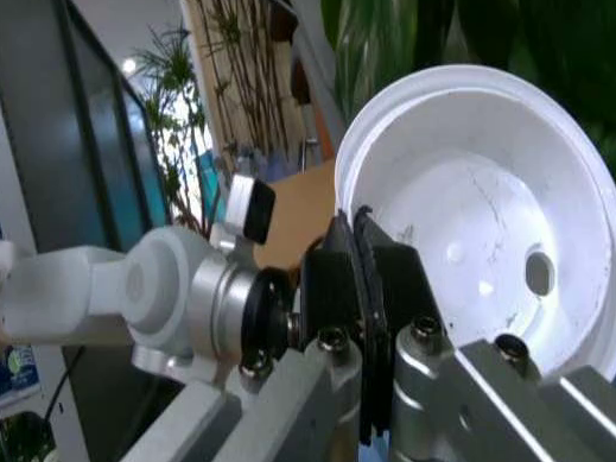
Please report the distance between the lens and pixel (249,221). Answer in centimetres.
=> About 36.0 centimetres.
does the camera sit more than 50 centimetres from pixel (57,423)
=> Yes.
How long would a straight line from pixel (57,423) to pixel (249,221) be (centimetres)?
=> About 89.6 centimetres.
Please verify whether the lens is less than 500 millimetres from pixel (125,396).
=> No.
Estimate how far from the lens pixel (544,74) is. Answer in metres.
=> About 0.340 metres.
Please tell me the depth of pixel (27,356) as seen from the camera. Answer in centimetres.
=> About 97.9 centimetres.
